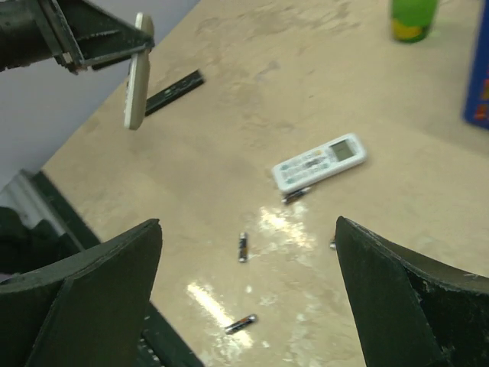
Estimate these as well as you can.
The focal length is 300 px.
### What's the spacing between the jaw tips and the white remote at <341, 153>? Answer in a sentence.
The separation between the fingertips and the white remote at <341, 153> measures 311 mm.

